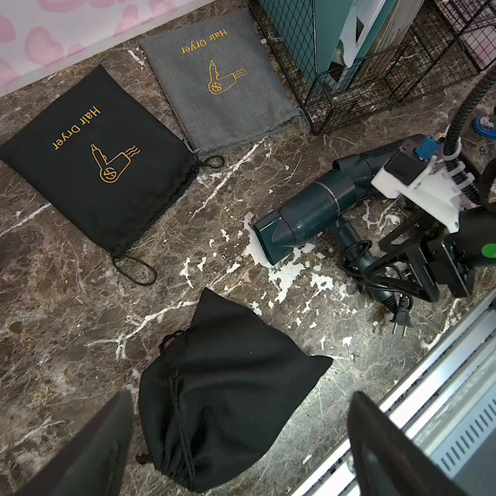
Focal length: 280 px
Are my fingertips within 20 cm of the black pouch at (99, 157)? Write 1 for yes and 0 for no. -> 0
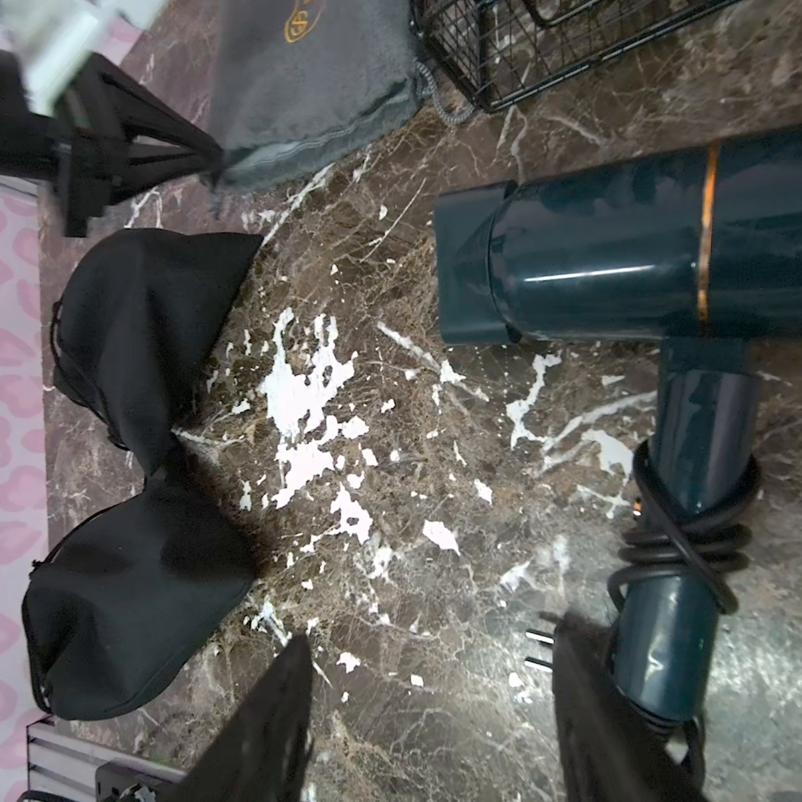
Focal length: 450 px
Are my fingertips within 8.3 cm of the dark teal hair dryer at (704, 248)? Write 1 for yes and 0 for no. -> 0
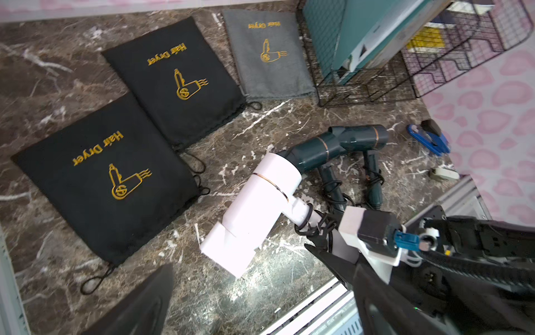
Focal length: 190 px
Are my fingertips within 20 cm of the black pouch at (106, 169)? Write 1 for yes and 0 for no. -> 0
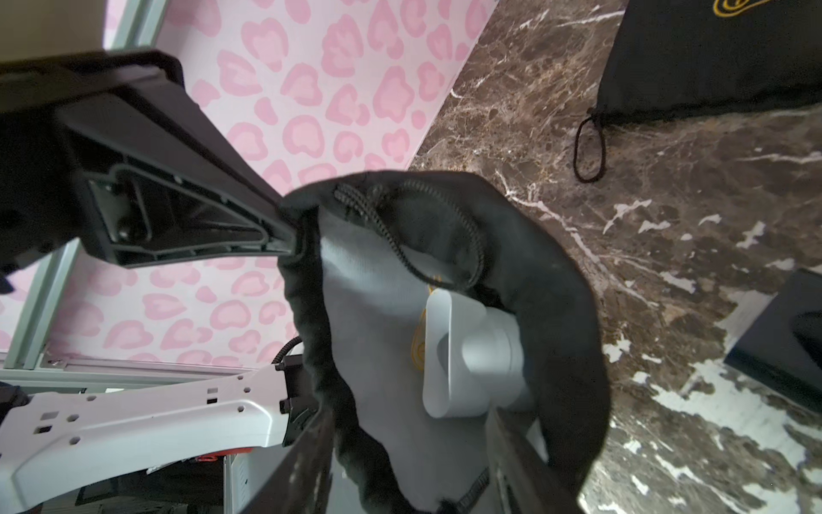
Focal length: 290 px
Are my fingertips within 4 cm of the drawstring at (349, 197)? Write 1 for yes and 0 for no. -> 0
